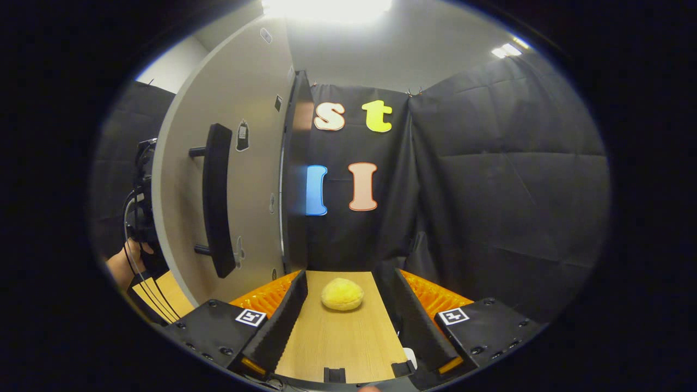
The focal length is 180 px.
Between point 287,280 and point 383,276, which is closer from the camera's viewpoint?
point 287,280

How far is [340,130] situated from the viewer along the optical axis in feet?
3.042

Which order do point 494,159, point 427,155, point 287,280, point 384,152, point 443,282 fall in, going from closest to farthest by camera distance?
1. point 287,280
2. point 494,159
3. point 443,282
4. point 427,155
5. point 384,152

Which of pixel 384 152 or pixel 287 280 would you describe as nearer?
pixel 287 280

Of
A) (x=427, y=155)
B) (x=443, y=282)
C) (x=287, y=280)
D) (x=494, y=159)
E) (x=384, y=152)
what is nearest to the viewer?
(x=287, y=280)

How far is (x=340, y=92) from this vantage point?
3.079 feet

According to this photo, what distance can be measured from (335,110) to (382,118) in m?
0.295

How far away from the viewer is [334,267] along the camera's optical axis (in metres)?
0.948

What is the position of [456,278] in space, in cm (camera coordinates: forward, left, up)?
(59.5, -47.6, -40.0)

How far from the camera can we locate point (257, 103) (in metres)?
0.214

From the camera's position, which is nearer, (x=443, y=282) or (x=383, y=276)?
(x=443, y=282)

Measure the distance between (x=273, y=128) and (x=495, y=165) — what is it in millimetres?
704

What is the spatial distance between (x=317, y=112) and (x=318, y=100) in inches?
5.06

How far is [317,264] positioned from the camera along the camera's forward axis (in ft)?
3.051

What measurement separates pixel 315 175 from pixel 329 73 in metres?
0.960

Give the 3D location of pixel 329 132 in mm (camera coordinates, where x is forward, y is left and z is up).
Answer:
(918, 117, 439)

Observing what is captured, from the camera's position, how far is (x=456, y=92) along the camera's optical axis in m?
0.576

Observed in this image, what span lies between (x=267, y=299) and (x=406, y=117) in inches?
46.41

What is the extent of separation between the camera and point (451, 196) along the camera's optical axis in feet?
2.211

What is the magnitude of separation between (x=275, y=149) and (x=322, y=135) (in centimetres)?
63.8

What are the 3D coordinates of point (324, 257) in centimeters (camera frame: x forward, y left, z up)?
(93.8, 14.2, -37.3)

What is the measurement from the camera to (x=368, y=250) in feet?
3.194

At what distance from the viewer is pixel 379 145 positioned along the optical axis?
37.68 inches
